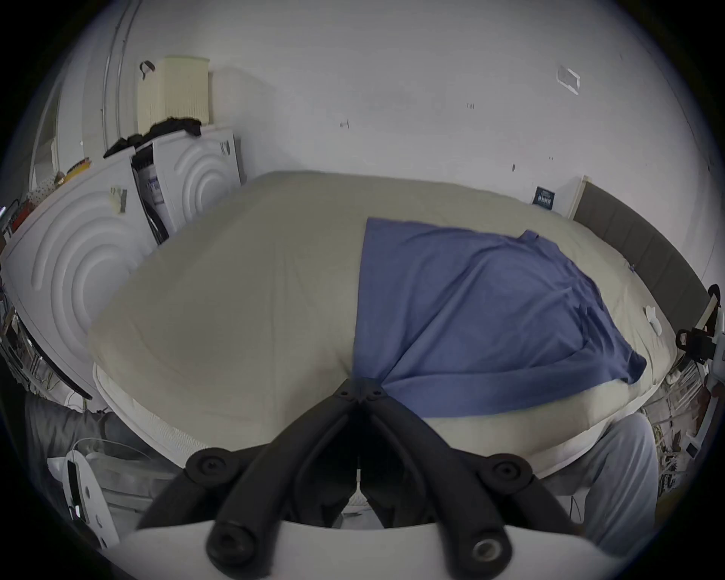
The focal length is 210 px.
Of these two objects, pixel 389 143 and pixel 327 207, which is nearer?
pixel 327 207

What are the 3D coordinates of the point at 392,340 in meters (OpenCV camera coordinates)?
(0.038, 0.062, 0.265)

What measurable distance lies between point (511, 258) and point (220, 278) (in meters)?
0.612

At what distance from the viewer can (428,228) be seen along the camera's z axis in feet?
1.628

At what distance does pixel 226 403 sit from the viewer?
0.615 feet

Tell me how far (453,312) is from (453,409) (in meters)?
0.150

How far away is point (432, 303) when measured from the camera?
1.042 feet

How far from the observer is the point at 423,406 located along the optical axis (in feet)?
0.635

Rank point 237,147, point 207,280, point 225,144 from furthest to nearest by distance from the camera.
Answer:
point 237,147
point 225,144
point 207,280

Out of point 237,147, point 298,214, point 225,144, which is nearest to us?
point 298,214

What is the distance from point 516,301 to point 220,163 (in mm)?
1248

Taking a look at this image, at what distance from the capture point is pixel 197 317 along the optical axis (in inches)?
10.72

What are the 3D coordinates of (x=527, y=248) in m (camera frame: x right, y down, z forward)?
(0.441, -0.113, 0.457)

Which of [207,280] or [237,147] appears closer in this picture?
[207,280]

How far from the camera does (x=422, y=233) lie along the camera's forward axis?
0.476 meters

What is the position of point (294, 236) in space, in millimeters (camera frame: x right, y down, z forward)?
(-152, -121, 452)

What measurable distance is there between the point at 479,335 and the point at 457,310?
5.3 centimetres

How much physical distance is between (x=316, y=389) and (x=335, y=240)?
1.029 feet

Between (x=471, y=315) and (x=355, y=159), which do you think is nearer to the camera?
(x=471, y=315)

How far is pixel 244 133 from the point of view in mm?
899

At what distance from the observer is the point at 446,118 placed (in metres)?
0.809

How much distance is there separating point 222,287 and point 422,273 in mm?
356

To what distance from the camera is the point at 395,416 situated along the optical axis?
74mm
